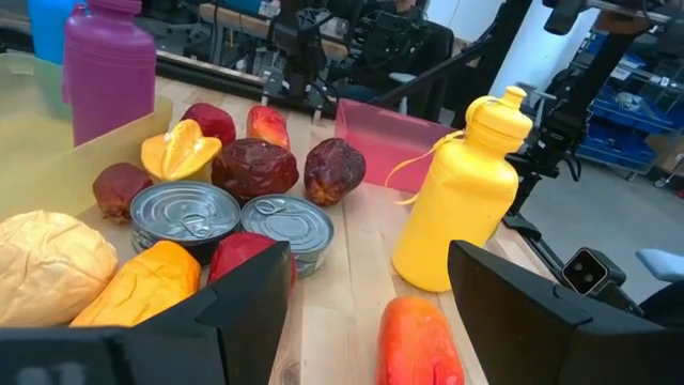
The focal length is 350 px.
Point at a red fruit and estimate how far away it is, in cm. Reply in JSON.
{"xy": [122, 181], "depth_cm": 29.1}
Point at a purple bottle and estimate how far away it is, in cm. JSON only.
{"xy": [110, 54], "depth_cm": 30.7}
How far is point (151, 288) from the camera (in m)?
0.20
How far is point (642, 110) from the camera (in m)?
4.48
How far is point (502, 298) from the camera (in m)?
0.08
